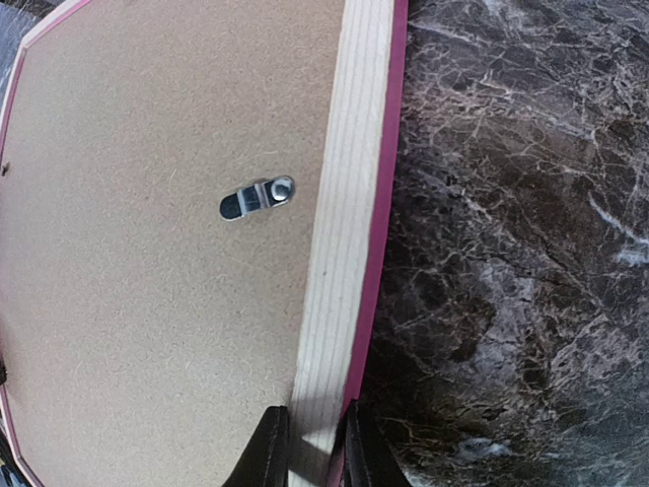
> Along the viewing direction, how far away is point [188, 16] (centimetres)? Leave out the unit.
11.9
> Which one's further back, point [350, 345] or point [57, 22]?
point [57, 22]
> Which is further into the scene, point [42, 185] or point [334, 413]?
point [42, 185]
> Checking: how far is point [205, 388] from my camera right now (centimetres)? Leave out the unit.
11.6
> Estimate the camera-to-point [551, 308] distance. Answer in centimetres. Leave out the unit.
7.9
